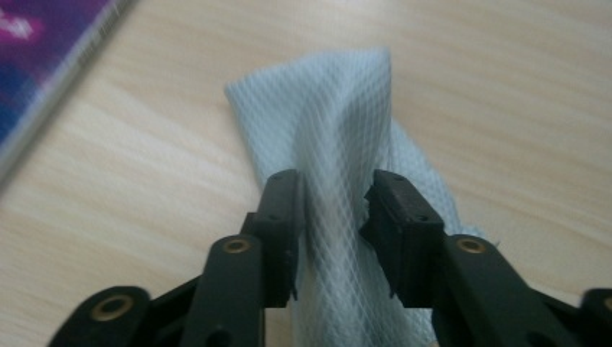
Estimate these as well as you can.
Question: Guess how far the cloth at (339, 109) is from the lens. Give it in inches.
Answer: 3.4in

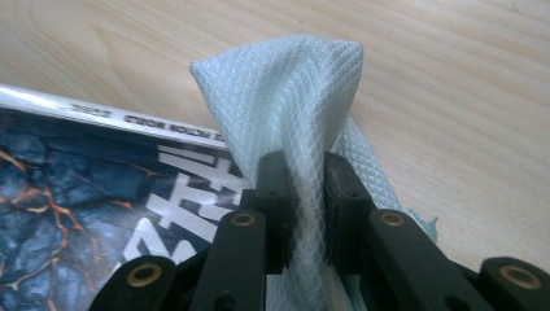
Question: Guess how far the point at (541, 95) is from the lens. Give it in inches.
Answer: 4.8in

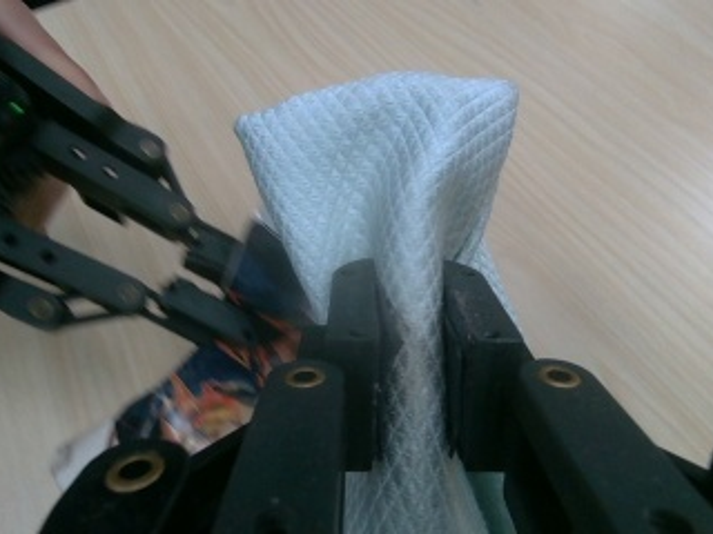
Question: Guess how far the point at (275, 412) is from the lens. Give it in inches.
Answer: 2.4in

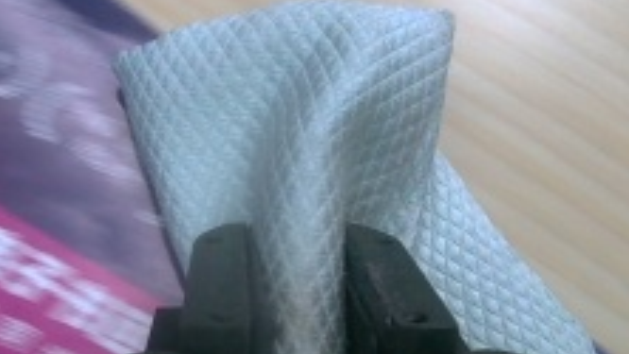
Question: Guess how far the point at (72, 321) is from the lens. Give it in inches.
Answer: 4.1in

